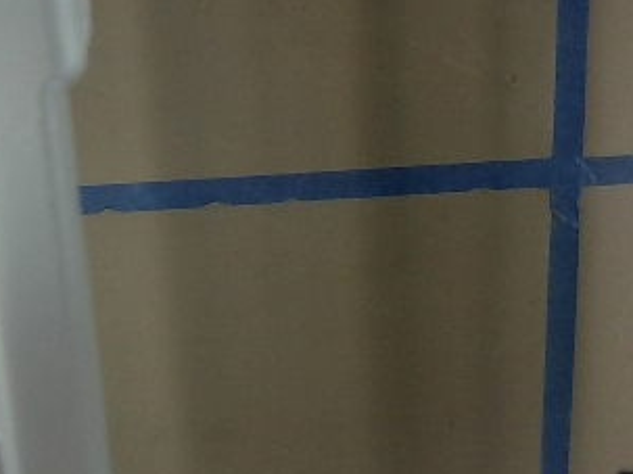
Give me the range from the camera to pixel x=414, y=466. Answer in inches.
14.3 in or so.

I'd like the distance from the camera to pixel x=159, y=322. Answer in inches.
Its depth is about 13.2 in.

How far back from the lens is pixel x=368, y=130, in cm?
About 31.5 cm from the camera.

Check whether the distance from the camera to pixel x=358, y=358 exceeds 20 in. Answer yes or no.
No

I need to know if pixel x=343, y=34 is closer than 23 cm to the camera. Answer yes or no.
No

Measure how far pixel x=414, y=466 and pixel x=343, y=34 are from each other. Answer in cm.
That's roughly 16.0 cm.

